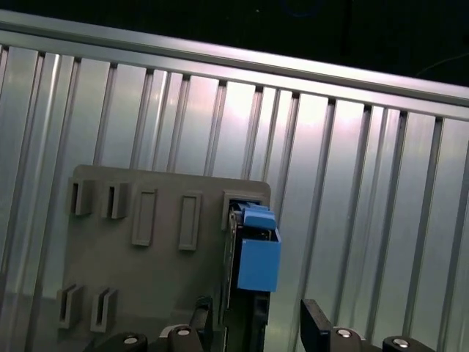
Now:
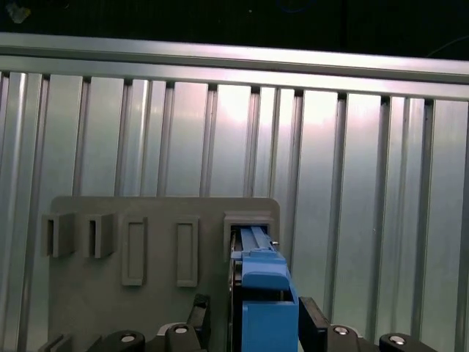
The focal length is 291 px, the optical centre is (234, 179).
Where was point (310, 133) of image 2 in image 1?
[302, 130]
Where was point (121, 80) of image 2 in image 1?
[144, 69]
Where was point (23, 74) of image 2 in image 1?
[57, 55]
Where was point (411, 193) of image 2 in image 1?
[381, 189]
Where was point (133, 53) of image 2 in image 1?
[156, 46]
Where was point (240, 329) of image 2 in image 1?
[238, 259]
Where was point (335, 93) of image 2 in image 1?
[326, 98]
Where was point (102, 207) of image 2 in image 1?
[118, 178]
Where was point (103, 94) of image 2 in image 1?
[127, 80]
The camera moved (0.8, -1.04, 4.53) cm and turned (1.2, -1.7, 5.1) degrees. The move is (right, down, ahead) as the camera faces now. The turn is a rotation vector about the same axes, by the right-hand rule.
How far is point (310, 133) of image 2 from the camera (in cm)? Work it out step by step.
Same point in image 1: (302, 130)
Lens distortion: small
Without the rotation = (302, 130) rotated by (-1.2, 1.7, -5.1) degrees = (307, 130)
Parallax in x = 307 − 310 = -3 px, too small to triangulate
Estimated depth ≈ 26.4 cm
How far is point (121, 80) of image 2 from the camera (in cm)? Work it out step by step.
Same point in image 1: (144, 69)
Lens distortion: small
Without the rotation = (144, 69) rotated by (-1.2, 1.7, -5.1) degrees = (145, 85)
Parallax in x = 145 − 121 = 24 px
Pixels from centre = 145 − 234 = -89 px
Depth = (focal length × move right − pixels from centre × move ahead) ÷ parallax = (291 × 0.8 − (-89) × 4.53) ÷ 24 = (232.8 − (-403.17)) ÷ 24 = 635.97 ÷ 24 = 26.5 cm
